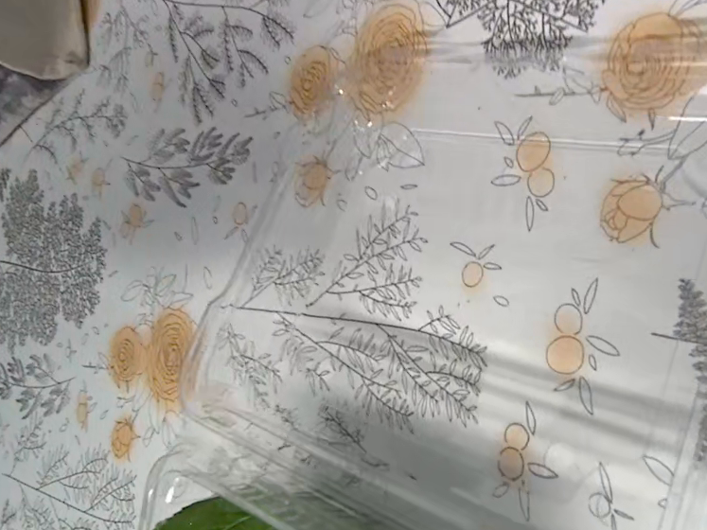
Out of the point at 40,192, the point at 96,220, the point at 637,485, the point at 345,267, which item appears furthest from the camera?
the point at 40,192

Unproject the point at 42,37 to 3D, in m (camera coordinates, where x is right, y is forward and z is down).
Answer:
(-0.167, 0.427, -0.119)

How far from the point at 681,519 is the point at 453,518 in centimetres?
7.7

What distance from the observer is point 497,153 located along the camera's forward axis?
0.206m

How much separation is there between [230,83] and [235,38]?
0.064ft

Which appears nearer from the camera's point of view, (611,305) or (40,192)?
(611,305)

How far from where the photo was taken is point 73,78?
437 mm

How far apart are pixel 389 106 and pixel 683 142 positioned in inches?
4.53

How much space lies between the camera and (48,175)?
45.0 cm

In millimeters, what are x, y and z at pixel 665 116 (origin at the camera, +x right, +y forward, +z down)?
(87, 165, -39)

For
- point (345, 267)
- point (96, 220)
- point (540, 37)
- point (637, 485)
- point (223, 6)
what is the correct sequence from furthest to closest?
point (96, 220) > point (223, 6) > point (345, 267) > point (540, 37) > point (637, 485)

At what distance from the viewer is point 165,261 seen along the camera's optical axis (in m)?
0.346

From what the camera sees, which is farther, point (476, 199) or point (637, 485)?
point (476, 199)

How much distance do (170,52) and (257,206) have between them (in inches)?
4.37

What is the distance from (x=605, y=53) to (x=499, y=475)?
0.125m

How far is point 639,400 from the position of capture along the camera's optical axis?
16.1 centimetres

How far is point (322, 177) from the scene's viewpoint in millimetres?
268

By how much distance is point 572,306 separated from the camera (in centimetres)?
18.0

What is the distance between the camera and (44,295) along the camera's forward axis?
17.31 inches

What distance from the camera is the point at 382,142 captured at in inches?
9.65

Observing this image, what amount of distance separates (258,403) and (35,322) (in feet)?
0.717

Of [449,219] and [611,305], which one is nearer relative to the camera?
[611,305]

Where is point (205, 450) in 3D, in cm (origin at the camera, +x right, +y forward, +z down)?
(-6.2, 30.7, 7.9)
